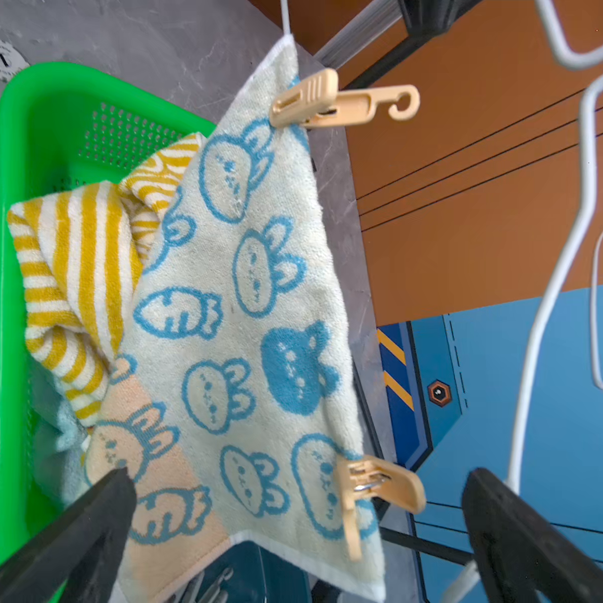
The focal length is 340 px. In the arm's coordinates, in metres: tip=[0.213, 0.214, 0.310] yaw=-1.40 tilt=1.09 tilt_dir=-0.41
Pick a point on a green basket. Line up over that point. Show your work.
Green basket: pixel (9, 262)
Where the gripper would land: (54, 450)
Offset right in the image ≈ -0.066 m
Offset up in the image ≈ 0.107 m
Image right, in the arm's axes = (cos(yaw), sin(yaw)) = (cos(-1.40), sin(-1.40)) = (0.170, -0.985)
Image up, in the arm's axes = (-sin(yaw), cos(yaw)) = (0.985, 0.170)
Move = offset right × image right + offset up × image up = -0.066 × (0.170, -0.985) + 0.107 × (0.985, 0.170) = (0.094, 0.083) m
New position = tip + move = (0.213, 0.214) + (0.094, 0.083) = (0.307, 0.297) m
Distance to move = √(0.094² + 0.083²) = 0.125 m
Lined up before the move (within 0.02 m)? 0.125 ≥ 0.02, so no
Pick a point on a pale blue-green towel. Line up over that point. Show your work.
Pale blue-green towel: pixel (64, 417)
Where the gripper would land: (54, 450)
Offset right in the image ≈ 0.000 m
Offset up in the image ≈ 0.023 m
Image right, in the arm's axes = (cos(yaw), sin(yaw)) = (cos(-1.40), sin(-1.40)) = (0.170, -0.985)
Image up, in the arm's axes = (-sin(yaw), cos(yaw)) = (0.985, 0.170)
Move = offset right × image right + offset up × image up = 0.000 × (0.170, -0.985) + 0.023 × (0.985, 0.170) = (0.023, 0.004) m
New position = tip + move = (0.213, 0.214) + (0.023, 0.004) = (0.236, 0.218) m
Distance to move = √(0.023² + 0.004²) = 0.023 m
Lined up before the move (within 0.02 m)? 0.023 ≥ 0.02, so no
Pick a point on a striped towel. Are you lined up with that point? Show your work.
Striped towel: pixel (77, 272)
Where the gripper would land: (54, 450)
Offset right in the image ≈ -0.034 m (measured in the arm's xy plane; from this camera angle, the point appears right of the landing spot)
Offset up in the image ≈ 0.104 m
Image right, in the arm's axes = (cos(yaw), sin(yaw)) = (cos(-1.40), sin(-1.40)) = (0.170, -0.985)
Image up, in the arm's axes = (-sin(yaw), cos(yaw)) = (0.985, 0.170)
Move = offset right × image right + offset up × image up = -0.034 × (0.170, -0.985) + 0.104 × (0.985, 0.170) = (0.097, 0.051) m
New position = tip + move = (0.213, 0.214) + (0.097, 0.051) = (0.310, 0.265) m
Distance to move = √(0.097² + 0.051²) = 0.110 m
Lined up (within 0.02 m)? 0.110 ≥ 0.02, so no
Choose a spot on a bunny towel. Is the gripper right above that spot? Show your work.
Bunny towel: pixel (244, 313)
Where the gripper would land: (54, 450)
Offset right in the image ≈ 0.041 m
Offset up in the image ≈ 0.078 m
Image right, in the arm's axes = (cos(yaw), sin(yaw)) = (cos(-1.40), sin(-1.40)) = (0.170, -0.985)
Image up, in the arm's axes = (-sin(yaw), cos(yaw)) = (0.985, 0.170)
Move = offset right × image right + offset up × image up = 0.041 × (0.170, -0.985) + 0.078 × (0.985, 0.170) = (0.084, -0.027) m
New position = tip + move = (0.213, 0.214) + (0.084, -0.027) = (0.297, 0.187) m
Distance to move = √(0.084² + (-0.027)²) = 0.088 m
Lined up (within 0.02 m)? 0.088 ≥ 0.02, so no
